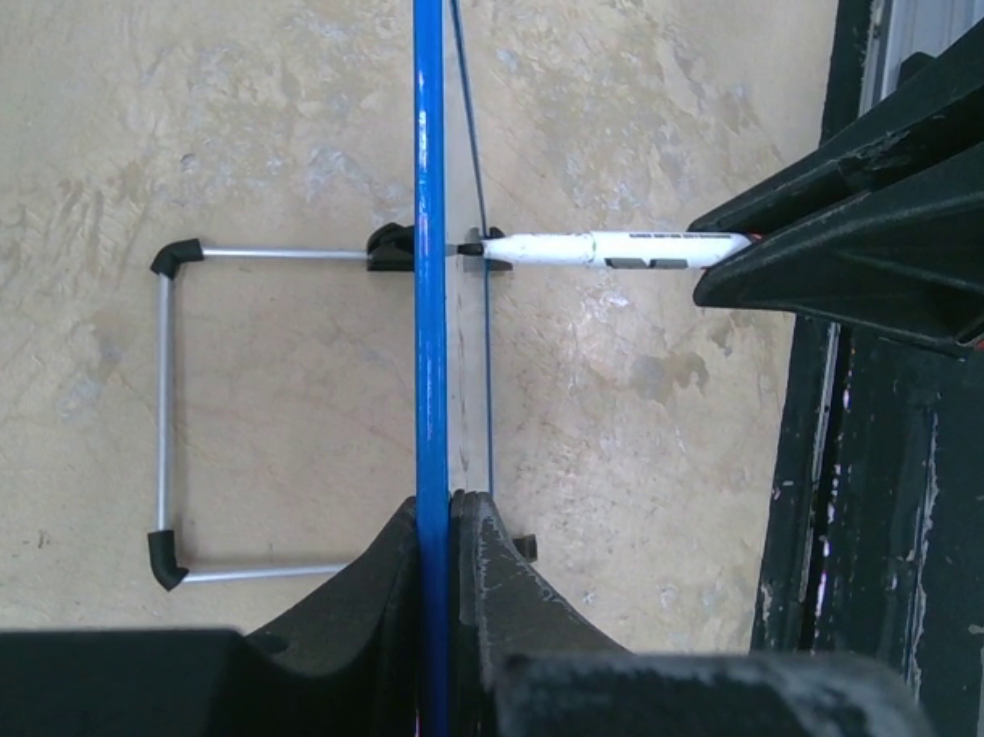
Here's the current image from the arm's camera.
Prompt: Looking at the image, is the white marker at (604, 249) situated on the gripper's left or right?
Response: right

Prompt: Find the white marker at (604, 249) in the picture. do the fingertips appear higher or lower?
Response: lower

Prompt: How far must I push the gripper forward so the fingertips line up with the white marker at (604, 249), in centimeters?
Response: 8

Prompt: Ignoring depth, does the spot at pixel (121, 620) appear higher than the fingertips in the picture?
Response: no

